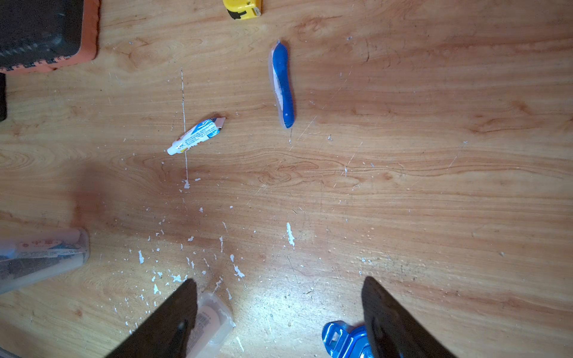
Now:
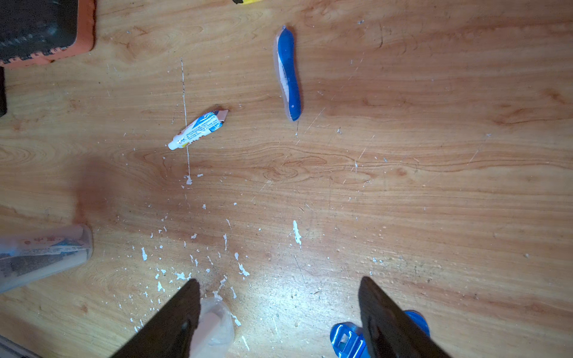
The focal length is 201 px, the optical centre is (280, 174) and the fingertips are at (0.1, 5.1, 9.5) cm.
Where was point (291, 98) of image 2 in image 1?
[284, 107]
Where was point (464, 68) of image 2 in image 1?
[442, 81]
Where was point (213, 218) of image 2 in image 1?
[210, 221]
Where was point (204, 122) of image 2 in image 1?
[202, 129]
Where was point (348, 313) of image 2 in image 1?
[339, 312]
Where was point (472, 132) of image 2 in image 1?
[450, 140]
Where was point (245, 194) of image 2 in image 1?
[241, 197]
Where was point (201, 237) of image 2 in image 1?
[197, 240]
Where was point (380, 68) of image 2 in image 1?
[367, 80]
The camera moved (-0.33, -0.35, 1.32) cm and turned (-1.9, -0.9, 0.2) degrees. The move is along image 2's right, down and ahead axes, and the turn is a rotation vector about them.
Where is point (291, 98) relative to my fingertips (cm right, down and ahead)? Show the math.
Same point in image 1: (284, 107)
Lens distortion: small
Corrected for the turn = (284, 107) rotated by (1.9, 0.9, -0.2) degrees = (287, 99)
Shift in x = 287 − 291 = -4 px, too small to triangulate
Depth by eye ≈ 24.3 cm
Right of the camera ≈ 1.3 cm
Down from the camera ≈ -8.5 cm
Offset = (right, down, depth) − fingertips = (1.3, -8.5, 24.3) − (0.1, 5.1, 9.5) = (1.2, -13.6, 14.8) cm
Between the fingers? no
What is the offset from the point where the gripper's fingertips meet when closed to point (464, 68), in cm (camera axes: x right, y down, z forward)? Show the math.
Same point in image 1: (442, 81)
Lens distortion: small
Corrected for the turn = (442, 81) rotated by (1.9, 0.9, -0.2) degrees = (450, 71)
Shift in x = 450 − 464 = -14 px
Pixels from centre = 450 − 280 = 170 px
Depth = (focal length × move right − pixels from centre × move ahead) / shift = (201 × (-0.33) − 170 × 1.32) / (-14) = (-66.33 − 224.4) / (-14) = -290.73 / (-14) = 20.8 cm
Right of the camera ≈ 19.1 cm
Down from the camera ≈ -10.2 cm
Offset = (right, down, depth) − fingertips = (19.1, -10.2, 20.8) − (0.1, 5.1, 9.5) = (19.0, -15.3, 11.3) cm
Between the fingers? no
